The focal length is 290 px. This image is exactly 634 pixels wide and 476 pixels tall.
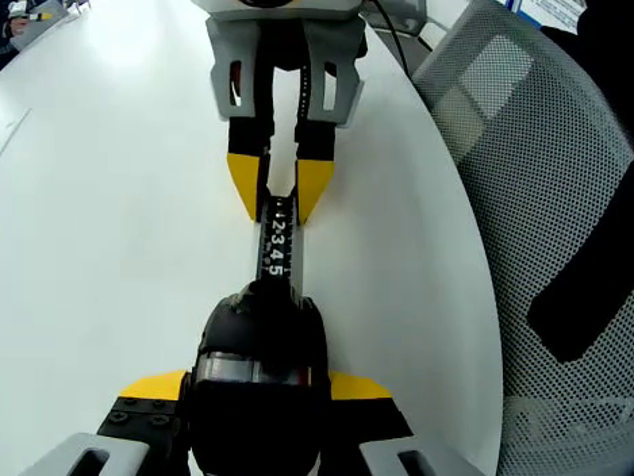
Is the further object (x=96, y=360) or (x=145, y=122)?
(x=145, y=122)

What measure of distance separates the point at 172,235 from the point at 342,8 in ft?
0.59

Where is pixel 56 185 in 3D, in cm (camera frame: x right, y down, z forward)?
(-25.5, -5.5, 19.2)

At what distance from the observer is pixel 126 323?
15.3cm

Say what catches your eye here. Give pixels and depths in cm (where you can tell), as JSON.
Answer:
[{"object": "case", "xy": [260, 375], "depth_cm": 7.5}, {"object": "mesh chair", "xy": [569, 225]}, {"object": "blade", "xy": [279, 245], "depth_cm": 18.0}]

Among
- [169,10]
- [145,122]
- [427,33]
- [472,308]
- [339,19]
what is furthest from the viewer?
[427,33]

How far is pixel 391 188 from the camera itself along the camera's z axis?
0.743 feet

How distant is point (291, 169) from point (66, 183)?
0.726 ft

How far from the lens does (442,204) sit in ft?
0.74

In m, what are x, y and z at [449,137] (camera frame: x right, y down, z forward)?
(0.153, -0.111, 0.284)

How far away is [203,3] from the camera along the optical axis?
8.8 centimetres

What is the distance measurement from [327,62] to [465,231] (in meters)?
0.17

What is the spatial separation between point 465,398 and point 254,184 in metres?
0.21

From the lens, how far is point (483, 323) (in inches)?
7.25

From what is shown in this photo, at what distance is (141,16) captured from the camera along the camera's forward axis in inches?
16.76

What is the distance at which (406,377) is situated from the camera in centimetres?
16.4

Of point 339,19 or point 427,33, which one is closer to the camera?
point 339,19

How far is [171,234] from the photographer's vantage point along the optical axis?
0.19 m
